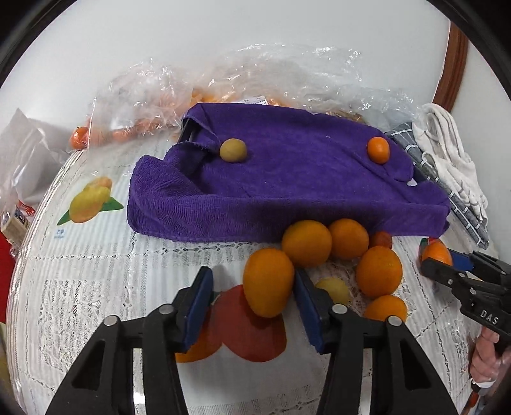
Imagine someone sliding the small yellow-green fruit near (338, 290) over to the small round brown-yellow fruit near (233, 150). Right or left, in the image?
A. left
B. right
A
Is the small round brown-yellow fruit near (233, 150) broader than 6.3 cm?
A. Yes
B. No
B
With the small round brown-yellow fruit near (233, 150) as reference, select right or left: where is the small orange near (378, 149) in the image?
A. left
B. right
B
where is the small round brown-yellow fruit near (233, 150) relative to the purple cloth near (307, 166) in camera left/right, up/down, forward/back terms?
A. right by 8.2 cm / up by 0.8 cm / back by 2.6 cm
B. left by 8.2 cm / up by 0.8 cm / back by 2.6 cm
B
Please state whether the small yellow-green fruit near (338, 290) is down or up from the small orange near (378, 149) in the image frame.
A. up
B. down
B
